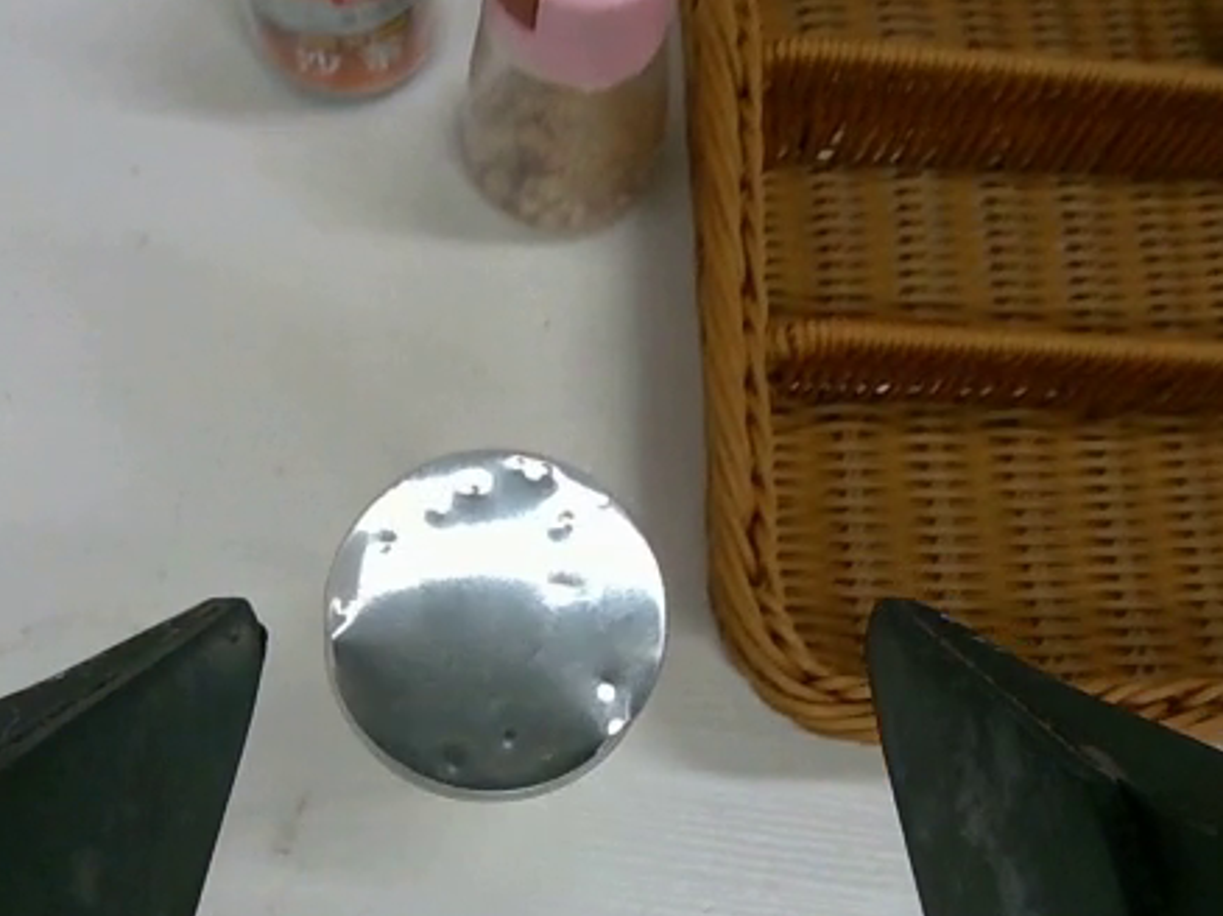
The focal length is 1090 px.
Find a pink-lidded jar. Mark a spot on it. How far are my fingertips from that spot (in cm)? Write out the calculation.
Where the fingertips would meet: pixel (559, 625), depth ≈ 14.9 cm
Pink-lidded jar: pixel (568, 90), depth ≈ 28.2 cm
Forward = object depth - fingertip depth = 28.2 - 14.9 = 13.3 cm
Right of the fingertips ≈ -0.2 cm
Down from the fingertips ≈ -12.4 cm
Total distance = sqrt(forward^2 + right^2 + down^2) = sqrt(13.3^2 + (-0.2)^2 + (-12.4)^2) = 18.2 cm
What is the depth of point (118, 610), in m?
0.318
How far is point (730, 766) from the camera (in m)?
0.324
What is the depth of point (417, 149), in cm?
35.4
